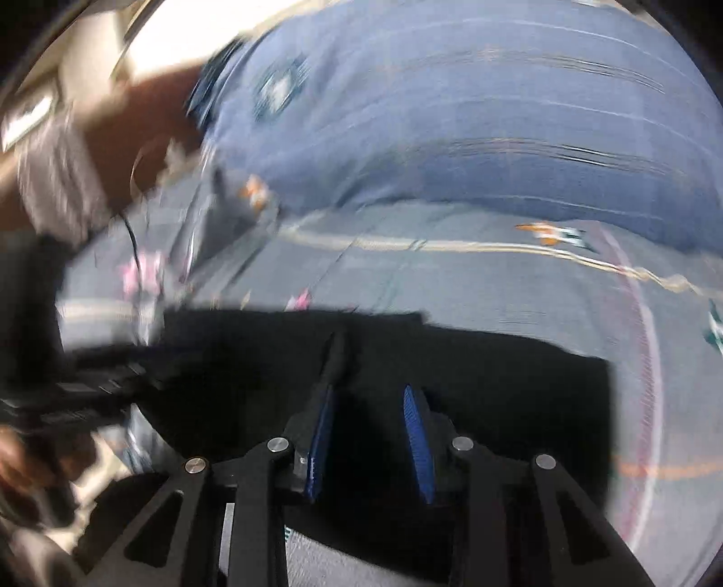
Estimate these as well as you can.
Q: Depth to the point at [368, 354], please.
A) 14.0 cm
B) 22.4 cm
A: A)
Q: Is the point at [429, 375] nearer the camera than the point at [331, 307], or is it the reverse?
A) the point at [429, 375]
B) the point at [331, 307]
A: A)
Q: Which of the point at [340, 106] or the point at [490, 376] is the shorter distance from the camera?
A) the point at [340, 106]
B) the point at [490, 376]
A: B)
